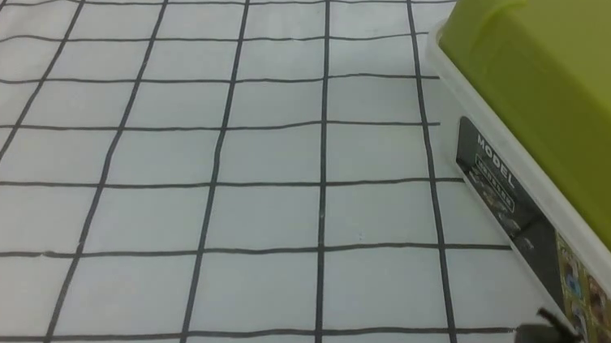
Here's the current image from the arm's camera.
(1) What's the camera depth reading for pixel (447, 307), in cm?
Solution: 27.4 cm
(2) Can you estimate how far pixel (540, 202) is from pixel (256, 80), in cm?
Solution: 21.2 cm
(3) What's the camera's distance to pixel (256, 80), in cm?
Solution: 39.2 cm
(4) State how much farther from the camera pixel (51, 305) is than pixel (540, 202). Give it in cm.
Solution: 7.0 cm
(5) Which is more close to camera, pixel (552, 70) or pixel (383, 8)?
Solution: Pixel (552, 70)
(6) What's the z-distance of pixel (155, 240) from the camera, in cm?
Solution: 30.6 cm
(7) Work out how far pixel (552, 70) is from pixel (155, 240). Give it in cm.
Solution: 17.4 cm
